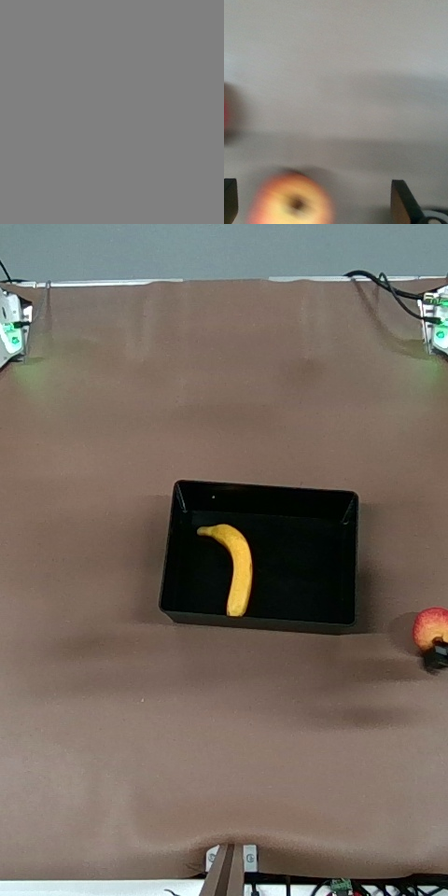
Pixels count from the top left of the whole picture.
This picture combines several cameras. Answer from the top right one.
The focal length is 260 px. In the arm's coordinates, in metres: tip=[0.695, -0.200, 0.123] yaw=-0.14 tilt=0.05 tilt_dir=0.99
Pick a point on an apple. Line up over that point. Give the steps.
Apple: at (291, 214)
Where the gripper would land: (318, 147)
Error right in the image ≈ -0.022 m
Error up in the image ≈ -0.042 m
Image right, in the arm's axes = (cos(yaw), sin(yaw)) = (cos(-0.14), sin(-0.14)) = (0.990, -0.140)
Image up, in the arm's axes = (-sin(yaw), cos(yaw)) = (0.140, 0.990)
Move = error right × image right + error up × image up = -0.022 × (0.990, -0.140) + (-0.042) × (0.140, 0.990) = (-0.028, -0.038) m
Target = tip + move = (0.695, -0.200) + (-0.028, -0.038) = (0.667, -0.238) m
Length of the move = √((-0.028)² + (-0.038)²) = 0.047 m
Already lined up (within 0.02 m)? 0.047 ≥ 0.02, so no
